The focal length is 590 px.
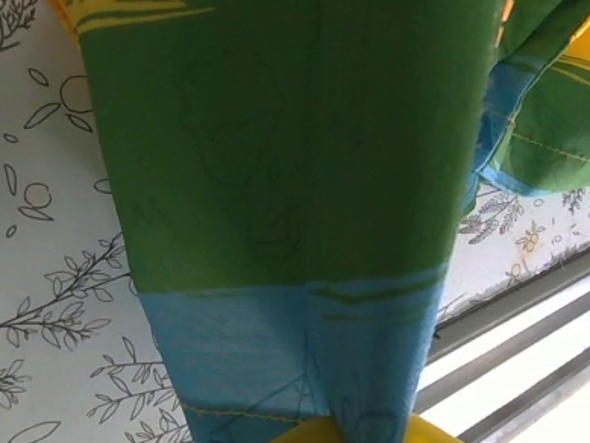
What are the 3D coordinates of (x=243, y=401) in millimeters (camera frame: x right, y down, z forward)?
(-11, 41, 135)

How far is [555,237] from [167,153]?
0.19m

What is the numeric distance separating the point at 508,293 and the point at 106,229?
0.16 metres

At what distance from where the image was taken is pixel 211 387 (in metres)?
0.14

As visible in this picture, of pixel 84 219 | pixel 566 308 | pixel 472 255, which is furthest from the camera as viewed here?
pixel 566 308

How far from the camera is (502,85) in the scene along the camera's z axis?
19.3cm

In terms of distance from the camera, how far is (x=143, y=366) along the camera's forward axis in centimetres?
16.1

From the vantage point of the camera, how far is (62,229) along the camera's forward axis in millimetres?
147

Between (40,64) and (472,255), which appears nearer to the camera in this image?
(40,64)

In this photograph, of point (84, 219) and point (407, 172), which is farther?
point (84, 219)

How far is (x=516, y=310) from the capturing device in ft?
0.80

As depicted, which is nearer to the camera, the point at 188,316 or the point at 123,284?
the point at 188,316

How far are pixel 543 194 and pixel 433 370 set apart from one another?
0.08 metres

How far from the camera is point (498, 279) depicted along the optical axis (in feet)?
0.77

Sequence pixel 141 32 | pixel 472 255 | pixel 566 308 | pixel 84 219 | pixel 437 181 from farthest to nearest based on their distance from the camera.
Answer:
pixel 566 308
pixel 472 255
pixel 84 219
pixel 141 32
pixel 437 181

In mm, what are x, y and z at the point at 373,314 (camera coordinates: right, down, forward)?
(11, 13, 80)

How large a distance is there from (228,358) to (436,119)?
8.1 cm

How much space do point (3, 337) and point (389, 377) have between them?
0.335 ft

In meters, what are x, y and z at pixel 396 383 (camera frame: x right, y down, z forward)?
(0.014, 0.022, 0.079)

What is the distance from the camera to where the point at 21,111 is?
0.457ft

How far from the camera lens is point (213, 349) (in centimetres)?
13.5

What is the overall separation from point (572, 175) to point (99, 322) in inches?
6.84

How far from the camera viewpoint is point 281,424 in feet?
0.44
